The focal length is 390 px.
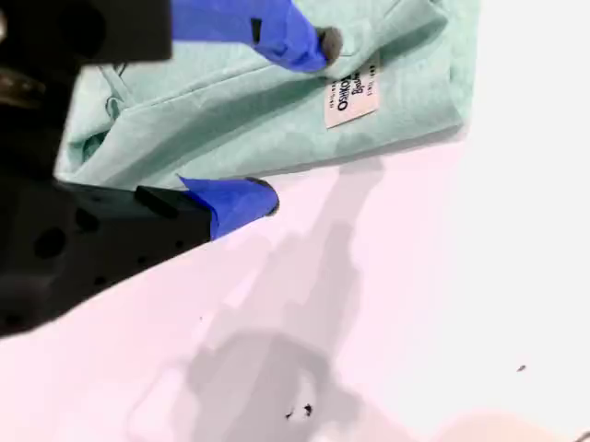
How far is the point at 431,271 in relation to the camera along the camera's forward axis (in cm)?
12.7

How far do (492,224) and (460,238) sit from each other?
0.010 metres

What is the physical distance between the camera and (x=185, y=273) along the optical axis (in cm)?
18.4

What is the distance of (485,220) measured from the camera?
124 millimetres

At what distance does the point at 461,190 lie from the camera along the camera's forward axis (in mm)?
130

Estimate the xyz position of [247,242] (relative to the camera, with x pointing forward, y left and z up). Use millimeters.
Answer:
(170, 29, -14)

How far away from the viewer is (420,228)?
133 mm

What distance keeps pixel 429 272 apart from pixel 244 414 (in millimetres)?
88

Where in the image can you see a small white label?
[352,93]

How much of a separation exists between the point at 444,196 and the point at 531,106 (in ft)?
0.131

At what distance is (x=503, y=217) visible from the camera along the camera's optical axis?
12.1cm

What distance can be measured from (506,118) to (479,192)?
2.8cm

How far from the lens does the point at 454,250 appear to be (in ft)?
0.412

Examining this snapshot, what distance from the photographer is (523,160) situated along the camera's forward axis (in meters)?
0.123

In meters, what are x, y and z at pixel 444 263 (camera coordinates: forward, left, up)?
(0.126, -0.041, -0.018)
